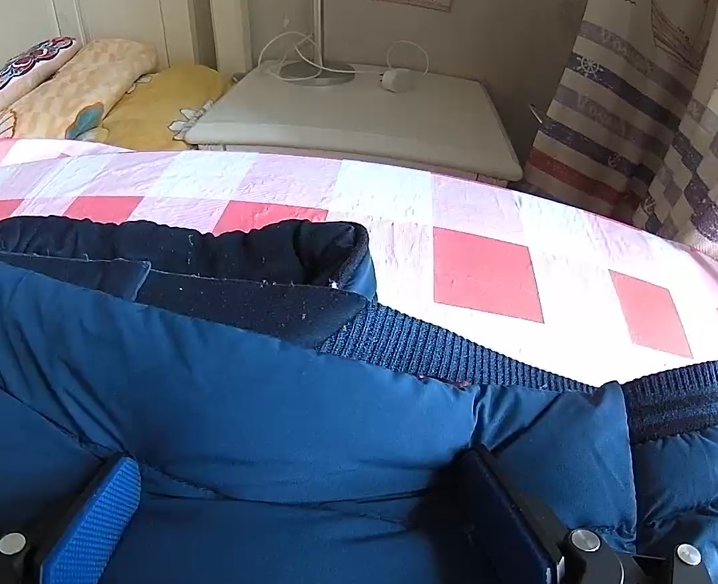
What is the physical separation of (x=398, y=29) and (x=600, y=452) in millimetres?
922

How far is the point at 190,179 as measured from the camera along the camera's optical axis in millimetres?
240

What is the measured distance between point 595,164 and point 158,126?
73.9 centimetres

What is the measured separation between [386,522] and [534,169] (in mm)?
663

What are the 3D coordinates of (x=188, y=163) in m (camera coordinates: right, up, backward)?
(-0.111, 0.090, -0.253)

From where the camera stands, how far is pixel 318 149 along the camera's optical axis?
1.953 feet

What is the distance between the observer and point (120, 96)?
0.692m

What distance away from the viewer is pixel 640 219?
21.08 inches

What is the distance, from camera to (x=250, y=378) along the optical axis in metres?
0.098

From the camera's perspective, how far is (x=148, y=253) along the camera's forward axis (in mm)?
168

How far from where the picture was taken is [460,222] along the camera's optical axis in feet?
0.755

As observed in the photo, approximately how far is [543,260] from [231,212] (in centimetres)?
17.6

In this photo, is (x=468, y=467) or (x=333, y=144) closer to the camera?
(x=468, y=467)

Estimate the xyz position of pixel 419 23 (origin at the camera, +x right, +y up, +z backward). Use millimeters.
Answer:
(152, 591, -762)

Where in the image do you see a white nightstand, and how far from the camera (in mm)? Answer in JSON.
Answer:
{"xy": [360, 111], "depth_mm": 652}

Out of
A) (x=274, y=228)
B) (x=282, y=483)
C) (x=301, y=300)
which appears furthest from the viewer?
(x=274, y=228)

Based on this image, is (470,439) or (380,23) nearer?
(470,439)

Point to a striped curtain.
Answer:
(654, 104)

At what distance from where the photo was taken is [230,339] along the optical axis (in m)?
0.102
